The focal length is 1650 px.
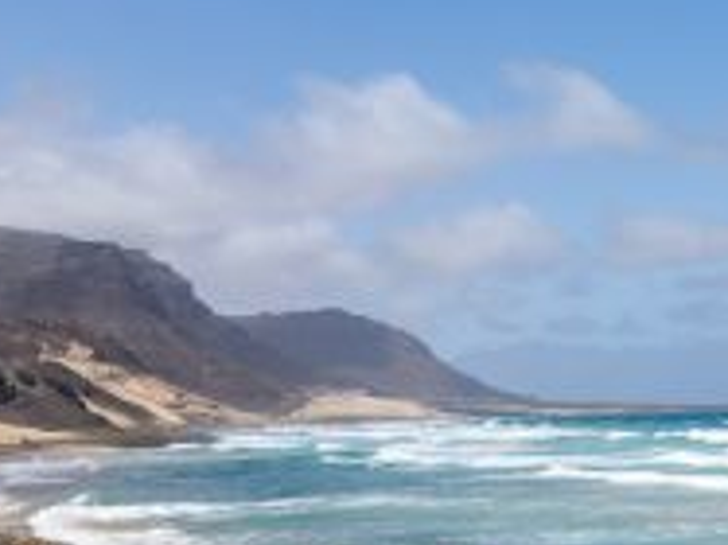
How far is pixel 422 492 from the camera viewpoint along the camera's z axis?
67340mm

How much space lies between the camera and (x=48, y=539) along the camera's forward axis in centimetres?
4681

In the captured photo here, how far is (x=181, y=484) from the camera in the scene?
248 ft

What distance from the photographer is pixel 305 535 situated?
4899cm

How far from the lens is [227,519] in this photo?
181ft

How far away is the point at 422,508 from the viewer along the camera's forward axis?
5864 centimetres
